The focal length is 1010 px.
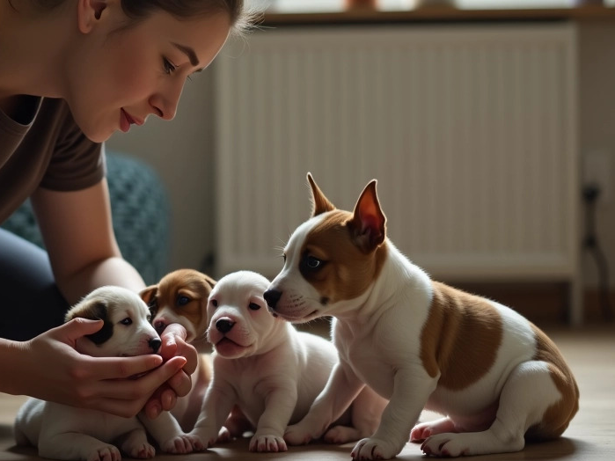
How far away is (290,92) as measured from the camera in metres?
3.04

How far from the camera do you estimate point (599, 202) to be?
3179 mm

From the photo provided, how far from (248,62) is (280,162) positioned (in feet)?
1.03

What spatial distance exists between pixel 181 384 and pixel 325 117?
1.85 metres

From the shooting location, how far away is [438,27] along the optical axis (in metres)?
3.05

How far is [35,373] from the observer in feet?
3.86

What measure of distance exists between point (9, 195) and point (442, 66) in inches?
73.7

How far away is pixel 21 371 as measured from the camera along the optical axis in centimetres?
117

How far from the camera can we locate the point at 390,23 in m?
3.11

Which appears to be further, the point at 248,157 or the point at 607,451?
the point at 248,157

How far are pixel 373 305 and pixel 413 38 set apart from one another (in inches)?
72.3

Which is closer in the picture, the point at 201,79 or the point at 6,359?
the point at 6,359

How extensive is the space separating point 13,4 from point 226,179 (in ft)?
5.81

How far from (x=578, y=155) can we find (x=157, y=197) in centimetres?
130

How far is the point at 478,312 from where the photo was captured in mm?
1383

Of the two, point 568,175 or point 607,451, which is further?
point 568,175

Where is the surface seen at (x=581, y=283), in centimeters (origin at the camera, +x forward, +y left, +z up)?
(306, -81, -16)

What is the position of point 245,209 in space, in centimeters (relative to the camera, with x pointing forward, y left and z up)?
(304, 19, 6)

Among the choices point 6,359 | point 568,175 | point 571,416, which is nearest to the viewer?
point 6,359

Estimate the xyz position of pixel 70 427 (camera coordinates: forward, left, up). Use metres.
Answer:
(1.31, 0.31, -0.26)

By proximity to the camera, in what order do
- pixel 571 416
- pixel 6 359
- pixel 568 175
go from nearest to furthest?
pixel 6 359
pixel 571 416
pixel 568 175

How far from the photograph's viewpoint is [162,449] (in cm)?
135

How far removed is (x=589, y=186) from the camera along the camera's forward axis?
3.17m
